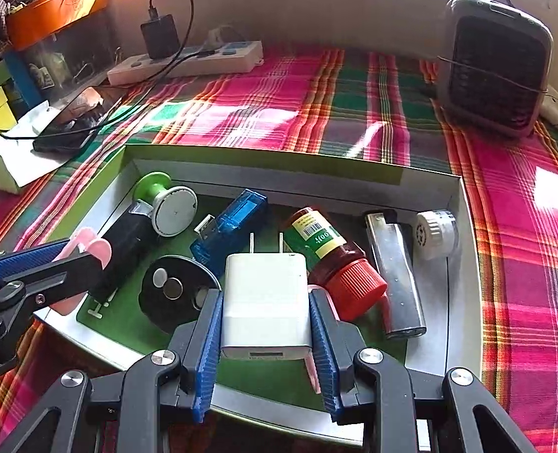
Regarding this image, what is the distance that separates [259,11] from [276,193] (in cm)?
38.9

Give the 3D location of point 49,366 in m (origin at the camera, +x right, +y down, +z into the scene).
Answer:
(-0.142, 0.089, 0.138)

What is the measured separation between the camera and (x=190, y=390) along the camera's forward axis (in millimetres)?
71

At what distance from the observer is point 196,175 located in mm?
220

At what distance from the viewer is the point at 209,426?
120 millimetres

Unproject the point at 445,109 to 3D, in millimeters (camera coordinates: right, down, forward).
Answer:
(179, -123, 276)

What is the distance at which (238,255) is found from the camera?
0.123 meters

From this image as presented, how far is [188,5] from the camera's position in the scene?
42.8cm

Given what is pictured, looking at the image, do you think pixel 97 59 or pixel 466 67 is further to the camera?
pixel 97 59

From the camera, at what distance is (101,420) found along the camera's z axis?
0.201 ft

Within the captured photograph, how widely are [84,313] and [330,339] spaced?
0.510 ft

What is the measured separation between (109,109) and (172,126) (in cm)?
13.0

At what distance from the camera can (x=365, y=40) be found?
0.400 m

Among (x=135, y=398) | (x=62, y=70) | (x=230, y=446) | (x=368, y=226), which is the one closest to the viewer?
(x=135, y=398)

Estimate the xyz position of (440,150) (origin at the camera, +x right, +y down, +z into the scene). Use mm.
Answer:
(143, -66, 238)

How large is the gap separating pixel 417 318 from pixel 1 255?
216mm

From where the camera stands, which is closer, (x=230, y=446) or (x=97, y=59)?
(x=230, y=446)

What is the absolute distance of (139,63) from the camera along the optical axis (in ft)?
1.327

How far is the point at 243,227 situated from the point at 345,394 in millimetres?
118

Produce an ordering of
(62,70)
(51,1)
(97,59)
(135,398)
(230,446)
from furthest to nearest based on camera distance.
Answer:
1. (97,59)
2. (62,70)
3. (51,1)
4. (230,446)
5. (135,398)

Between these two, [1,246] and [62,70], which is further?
[62,70]

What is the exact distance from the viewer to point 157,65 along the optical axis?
1.273 feet

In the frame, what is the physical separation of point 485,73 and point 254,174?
24.0 cm
